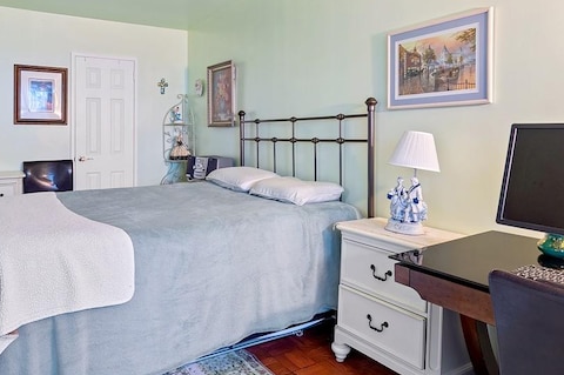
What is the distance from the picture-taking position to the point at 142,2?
12.5 ft

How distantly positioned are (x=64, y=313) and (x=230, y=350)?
0.95 metres

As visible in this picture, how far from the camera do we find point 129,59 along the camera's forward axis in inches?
179

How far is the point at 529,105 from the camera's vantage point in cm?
197

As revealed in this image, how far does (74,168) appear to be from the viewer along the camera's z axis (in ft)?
14.1

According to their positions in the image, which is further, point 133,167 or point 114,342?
point 133,167

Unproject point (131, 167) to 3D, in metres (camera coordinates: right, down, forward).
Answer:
(-1.70, -0.22, 4.63)

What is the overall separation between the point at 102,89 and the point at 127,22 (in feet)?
2.58

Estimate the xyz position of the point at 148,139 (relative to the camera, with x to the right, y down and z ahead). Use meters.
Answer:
(-1.52, -0.55, 4.71)

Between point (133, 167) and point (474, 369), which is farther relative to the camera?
point (133, 167)

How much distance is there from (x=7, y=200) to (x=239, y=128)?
2102 mm

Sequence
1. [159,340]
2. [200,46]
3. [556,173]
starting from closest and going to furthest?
1. [556,173]
2. [159,340]
3. [200,46]

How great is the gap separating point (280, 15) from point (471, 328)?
2633 millimetres

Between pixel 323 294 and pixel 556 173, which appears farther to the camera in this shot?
pixel 323 294

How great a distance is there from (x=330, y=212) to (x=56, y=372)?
160 centimetres

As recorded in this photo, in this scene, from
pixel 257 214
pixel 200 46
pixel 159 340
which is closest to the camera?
pixel 159 340

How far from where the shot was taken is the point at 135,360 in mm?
1787

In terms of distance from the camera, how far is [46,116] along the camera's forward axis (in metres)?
4.11

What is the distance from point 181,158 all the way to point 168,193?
177cm

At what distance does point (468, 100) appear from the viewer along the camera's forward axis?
2171mm

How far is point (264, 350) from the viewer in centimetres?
243

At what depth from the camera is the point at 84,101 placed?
4308 millimetres

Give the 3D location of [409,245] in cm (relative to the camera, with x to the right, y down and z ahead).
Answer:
(57, 26, 198)
